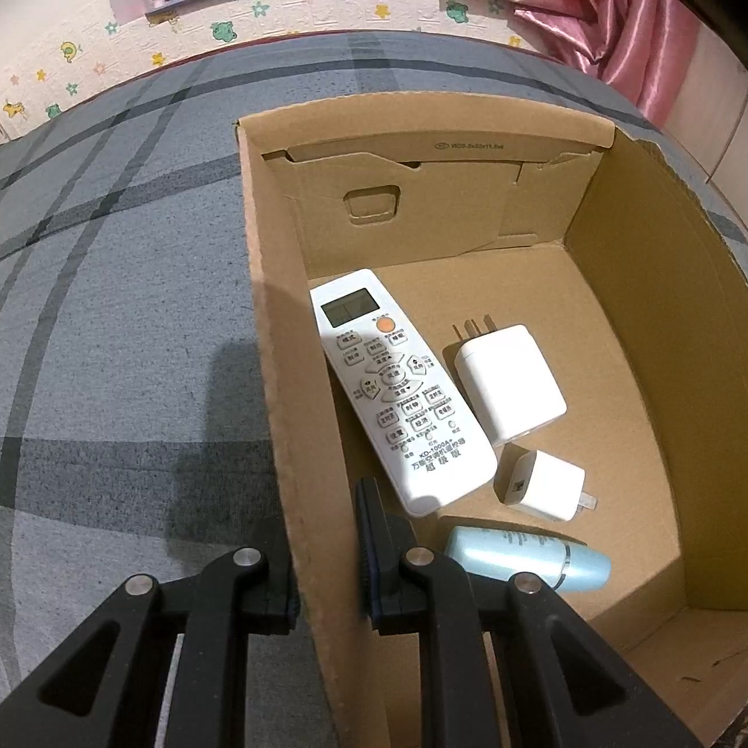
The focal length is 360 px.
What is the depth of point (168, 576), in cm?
15.4
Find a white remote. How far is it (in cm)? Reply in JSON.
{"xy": [435, 453], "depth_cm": 14.6}
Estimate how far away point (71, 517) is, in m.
0.168
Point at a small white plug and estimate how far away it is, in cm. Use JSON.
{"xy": [544, 487], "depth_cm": 13.1}
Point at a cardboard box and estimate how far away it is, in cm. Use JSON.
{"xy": [515, 211], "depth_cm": 17.9}
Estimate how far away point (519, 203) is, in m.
0.173
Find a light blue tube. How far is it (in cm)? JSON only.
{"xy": [569, 567], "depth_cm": 11.7}
